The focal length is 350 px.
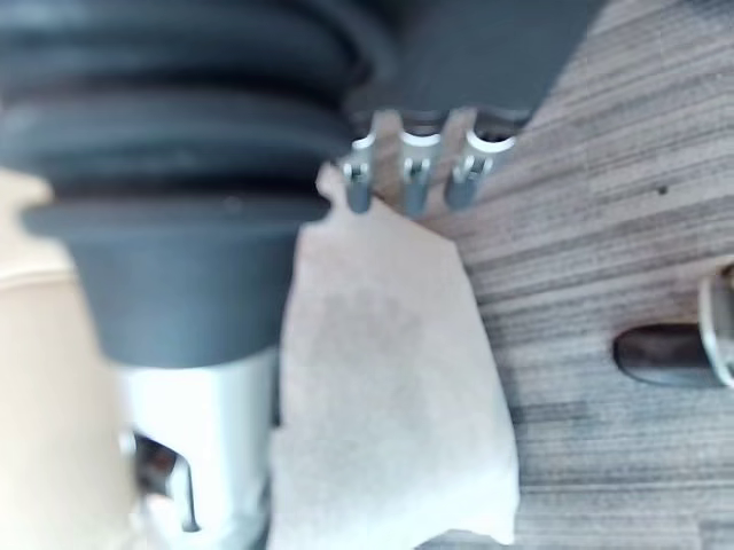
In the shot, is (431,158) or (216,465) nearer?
(216,465)

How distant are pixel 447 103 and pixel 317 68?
0.033 m

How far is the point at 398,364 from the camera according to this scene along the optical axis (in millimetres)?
278

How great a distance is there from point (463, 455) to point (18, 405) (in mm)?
326

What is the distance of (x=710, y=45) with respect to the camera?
417 millimetres

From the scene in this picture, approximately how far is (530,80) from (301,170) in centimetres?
5.1

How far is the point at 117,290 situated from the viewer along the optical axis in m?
0.083

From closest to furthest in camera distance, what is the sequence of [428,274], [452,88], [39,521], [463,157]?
[452,88] < [463,157] < [39,521] < [428,274]

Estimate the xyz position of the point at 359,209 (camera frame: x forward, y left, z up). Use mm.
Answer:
(152, -1, 35)

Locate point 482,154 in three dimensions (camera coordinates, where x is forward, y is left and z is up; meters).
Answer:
(0.121, -0.044, 0.047)

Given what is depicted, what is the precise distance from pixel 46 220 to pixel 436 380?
289mm

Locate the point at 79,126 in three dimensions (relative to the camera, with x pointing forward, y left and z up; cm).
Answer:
(4.8, 3.9, 2.3)

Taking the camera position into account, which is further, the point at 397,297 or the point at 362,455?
the point at 397,297

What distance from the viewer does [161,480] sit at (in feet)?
0.321

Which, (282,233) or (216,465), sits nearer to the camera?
(282,233)

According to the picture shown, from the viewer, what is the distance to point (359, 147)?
11.8 centimetres

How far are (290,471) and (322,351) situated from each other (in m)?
0.074

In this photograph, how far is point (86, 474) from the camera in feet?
0.696

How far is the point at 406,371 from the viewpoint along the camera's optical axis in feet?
0.922

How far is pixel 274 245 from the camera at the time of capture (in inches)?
3.34

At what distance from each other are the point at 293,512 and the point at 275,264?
163mm

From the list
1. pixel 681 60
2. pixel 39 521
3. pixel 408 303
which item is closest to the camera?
pixel 39 521

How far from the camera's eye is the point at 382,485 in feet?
0.751
